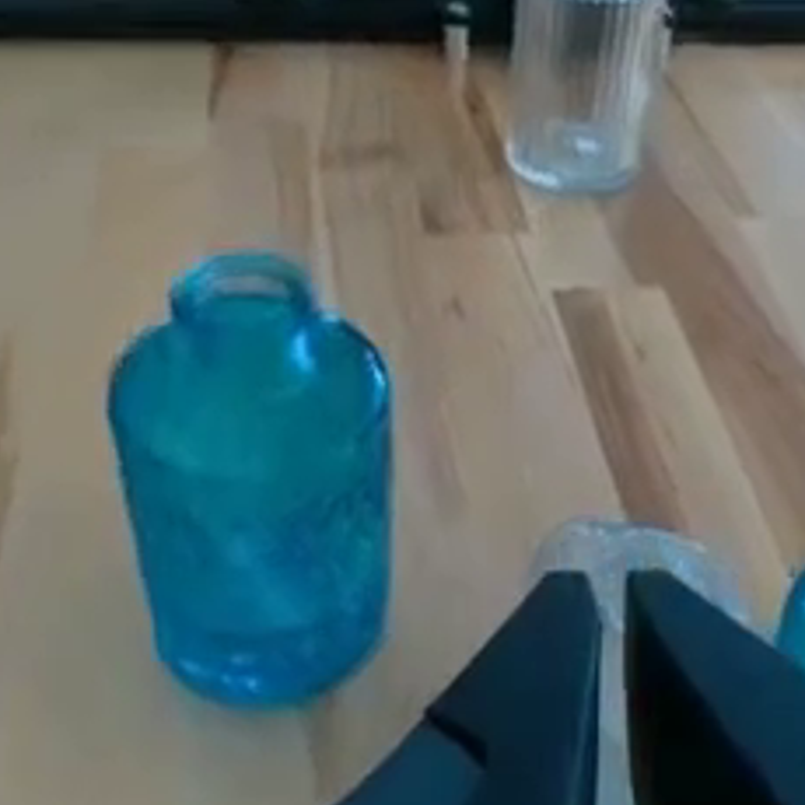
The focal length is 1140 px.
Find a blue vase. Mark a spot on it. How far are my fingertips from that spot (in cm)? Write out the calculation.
Where the fingertips would meet: at (619, 620), depth ≈ 10.9 cm
Blue vase: at (250, 400), depth ≈ 24.4 cm
Ahead = object depth - fingertip depth = 24.4 - 10.9 = 13.5 cm
Right of the fingertips ≈ -6.6 cm
Down from the fingertips ≈ -2.4 cm
Total distance = √(ahead² + right² + down²) = √(13.5² + (-6.6)² + (-2.4)²) = 15.2 cm
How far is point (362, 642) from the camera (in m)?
0.292
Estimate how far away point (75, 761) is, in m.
0.273
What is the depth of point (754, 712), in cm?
7.5
